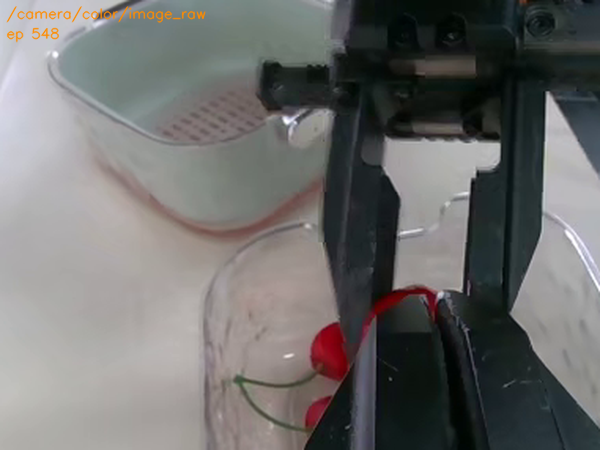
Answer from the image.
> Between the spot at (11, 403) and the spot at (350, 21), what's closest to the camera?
spot at (350, 21)
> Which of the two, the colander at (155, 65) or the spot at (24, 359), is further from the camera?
colander at (155, 65)
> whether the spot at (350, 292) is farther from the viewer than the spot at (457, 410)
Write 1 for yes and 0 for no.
1
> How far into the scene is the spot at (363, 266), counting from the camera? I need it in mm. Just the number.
137
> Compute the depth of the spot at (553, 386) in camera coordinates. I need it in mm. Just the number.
63
